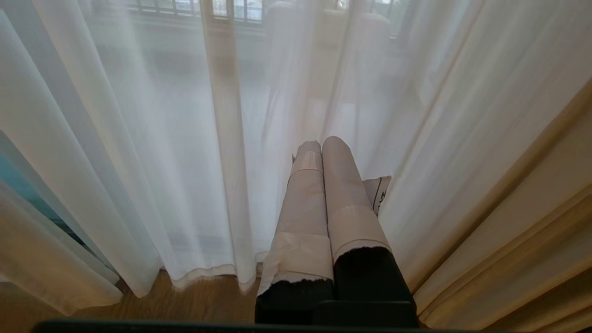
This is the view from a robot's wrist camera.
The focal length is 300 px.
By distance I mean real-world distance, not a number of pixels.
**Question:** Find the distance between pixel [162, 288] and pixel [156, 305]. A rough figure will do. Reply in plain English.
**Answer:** Approximately 5 cm.

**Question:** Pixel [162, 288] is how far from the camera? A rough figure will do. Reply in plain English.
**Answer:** It's roughly 99 cm from the lens.

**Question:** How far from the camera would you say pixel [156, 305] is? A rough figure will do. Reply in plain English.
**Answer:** Estimated at 96 cm.

